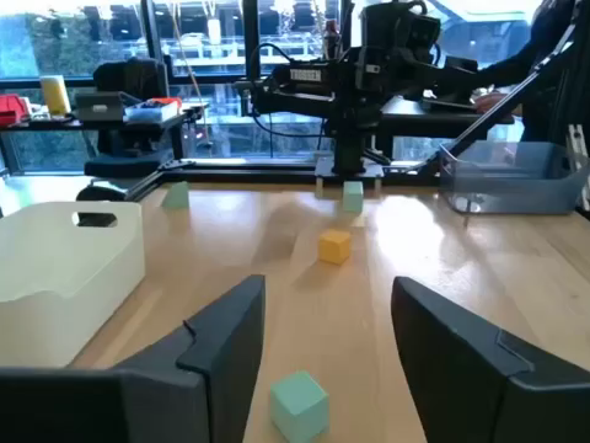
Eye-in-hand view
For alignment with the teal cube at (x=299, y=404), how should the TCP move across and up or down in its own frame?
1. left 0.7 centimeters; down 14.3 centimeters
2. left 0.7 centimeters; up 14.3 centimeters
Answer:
1. left 0.7 centimeters; down 14.3 centimeters
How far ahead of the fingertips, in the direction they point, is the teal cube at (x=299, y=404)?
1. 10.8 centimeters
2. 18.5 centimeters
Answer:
1. 10.8 centimeters
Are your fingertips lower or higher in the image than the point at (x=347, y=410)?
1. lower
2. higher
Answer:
2. higher
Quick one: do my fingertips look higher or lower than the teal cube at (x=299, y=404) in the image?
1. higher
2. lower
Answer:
1. higher
